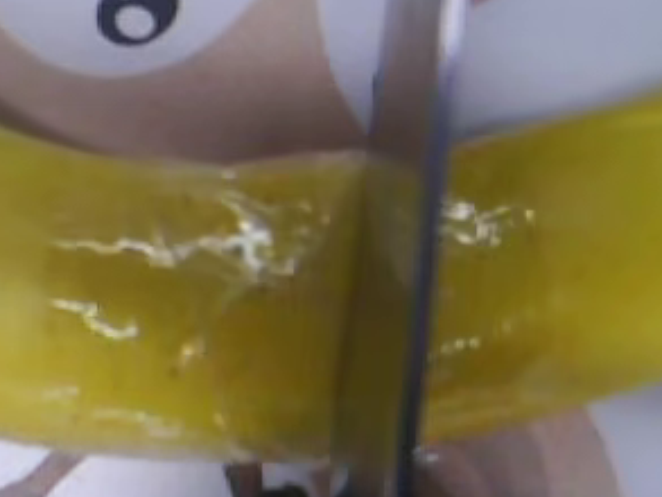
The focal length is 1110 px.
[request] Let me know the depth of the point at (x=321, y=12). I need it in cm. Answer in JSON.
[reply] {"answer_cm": 14.5}
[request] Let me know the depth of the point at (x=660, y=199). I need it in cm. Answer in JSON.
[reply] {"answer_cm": 12.4}
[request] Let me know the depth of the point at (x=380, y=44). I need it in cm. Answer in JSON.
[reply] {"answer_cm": 14.5}
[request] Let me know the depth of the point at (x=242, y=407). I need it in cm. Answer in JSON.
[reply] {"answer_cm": 11.5}
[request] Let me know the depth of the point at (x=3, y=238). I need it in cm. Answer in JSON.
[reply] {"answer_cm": 11.0}
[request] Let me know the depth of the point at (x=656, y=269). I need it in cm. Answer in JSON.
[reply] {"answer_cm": 12.2}
